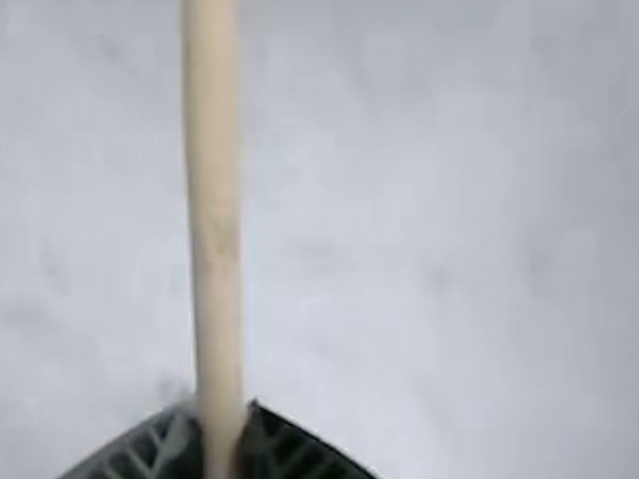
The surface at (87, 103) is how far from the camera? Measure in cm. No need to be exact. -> 18 cm
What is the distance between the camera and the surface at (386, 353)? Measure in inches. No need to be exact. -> 8 in
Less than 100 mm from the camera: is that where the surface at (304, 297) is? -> no
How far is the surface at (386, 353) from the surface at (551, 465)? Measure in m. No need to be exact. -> 0.06 m
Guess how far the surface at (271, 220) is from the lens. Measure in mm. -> 194 mm
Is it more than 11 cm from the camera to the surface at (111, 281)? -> yes
